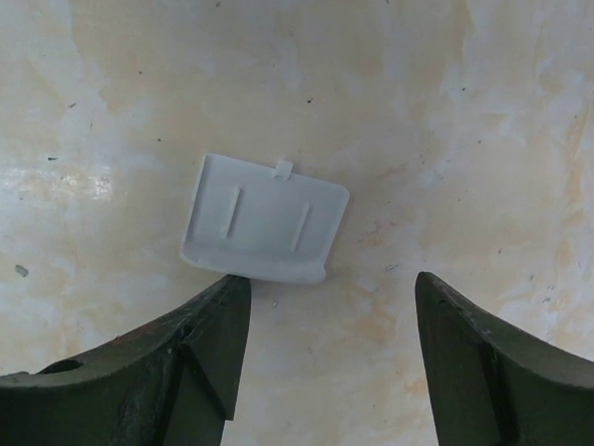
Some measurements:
Input: Please identify which of the grey battery cover at pixel (264, 219) and pixel (573, 194) is nearest the camera.
Output: grey battery cover at pixel (264, 219)
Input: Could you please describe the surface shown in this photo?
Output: It is a smooth, slightly shiny beige surface with a mottled pattern and small dark specks.
Input: Tell me the distance between the camera and pixel (420, 114). Measure in centimetres.
Output: 14.1
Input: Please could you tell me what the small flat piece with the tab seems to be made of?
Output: It seems to be plastic.
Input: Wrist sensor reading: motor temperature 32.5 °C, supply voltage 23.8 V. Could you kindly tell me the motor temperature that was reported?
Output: The motor temperature was 32.5 °C.
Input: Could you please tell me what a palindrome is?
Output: A palindrome is a word or phrase that reads the same forwards and backwards, such as "level".
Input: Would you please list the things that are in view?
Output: A small flat grey piece with two raised ridges and a little tab, two dark gripper fingers, and a mottled surface are in view.
